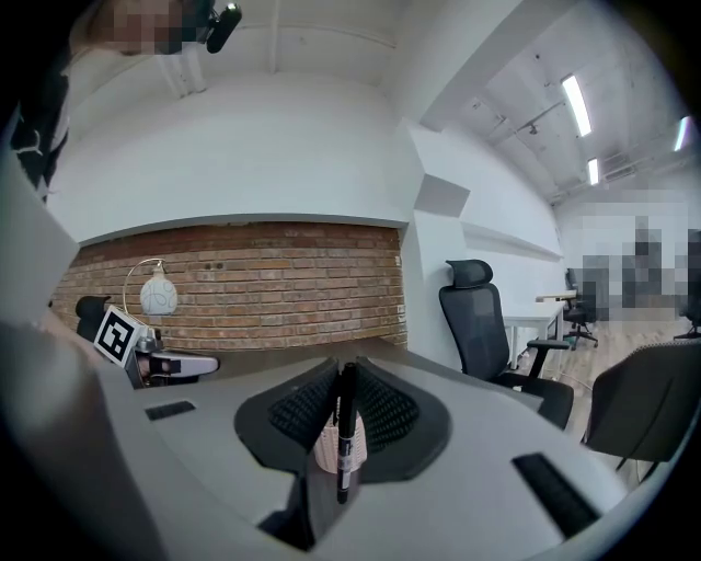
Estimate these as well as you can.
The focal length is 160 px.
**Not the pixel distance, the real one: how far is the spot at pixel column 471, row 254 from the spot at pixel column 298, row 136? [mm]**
1694 millimeters

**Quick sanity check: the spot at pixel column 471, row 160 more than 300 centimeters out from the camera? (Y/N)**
N

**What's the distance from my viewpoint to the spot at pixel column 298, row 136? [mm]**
846 millimeters

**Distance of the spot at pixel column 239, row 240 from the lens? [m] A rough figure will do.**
0.81 meters

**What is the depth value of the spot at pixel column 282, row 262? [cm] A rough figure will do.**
86 centimeters

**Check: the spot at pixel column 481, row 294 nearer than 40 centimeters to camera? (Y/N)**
N

